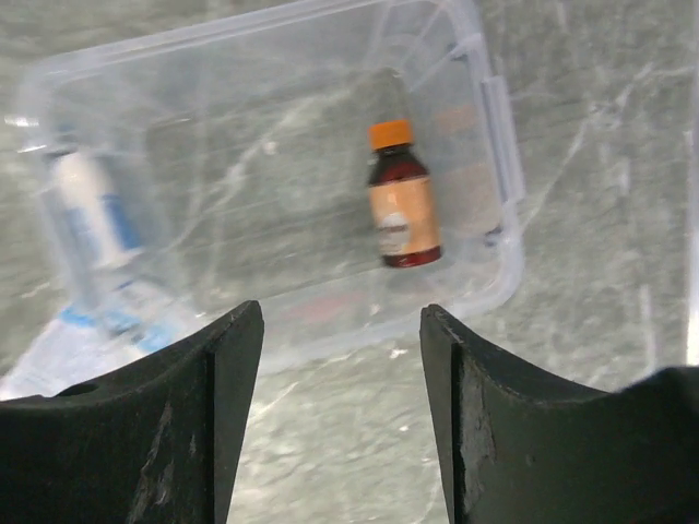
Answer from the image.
The brown bottle at (399, 180) is approximately 4.1 centimeters in width.
The true length of the brown bottle at (399, 180), not its pixel size, is 9.8 centimeters.
